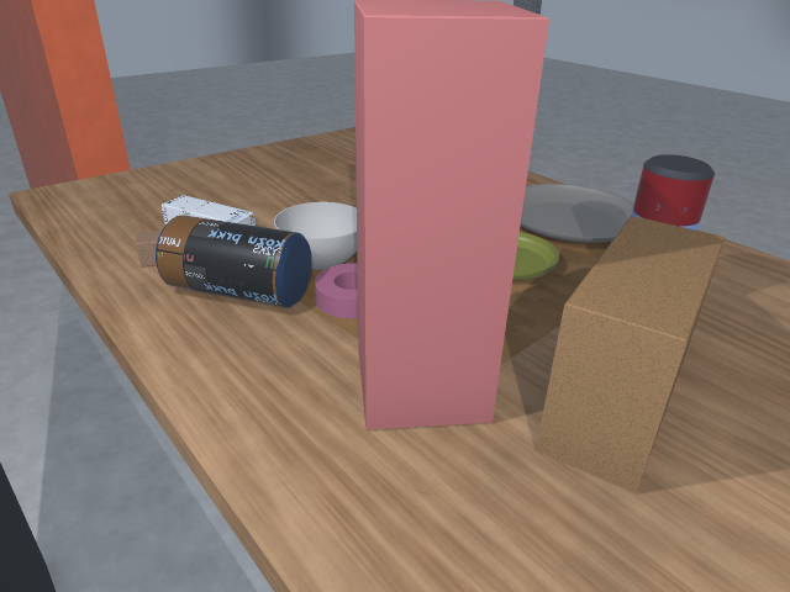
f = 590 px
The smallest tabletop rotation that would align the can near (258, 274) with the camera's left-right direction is 17°.
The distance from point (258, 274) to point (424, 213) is 0.214 metres.
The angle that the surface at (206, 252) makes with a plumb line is 36°.
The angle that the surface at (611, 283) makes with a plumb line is 90°.
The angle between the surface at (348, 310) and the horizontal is 90°.
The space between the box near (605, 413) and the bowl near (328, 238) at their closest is 0.233 metres.
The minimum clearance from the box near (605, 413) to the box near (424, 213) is 0.034 metres.
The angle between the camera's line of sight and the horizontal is 31°.
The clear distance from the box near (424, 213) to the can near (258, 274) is 0.078 metres.
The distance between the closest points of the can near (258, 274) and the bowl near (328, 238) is 0.006 metres.
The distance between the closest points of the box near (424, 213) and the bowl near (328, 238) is 0.117 metres.
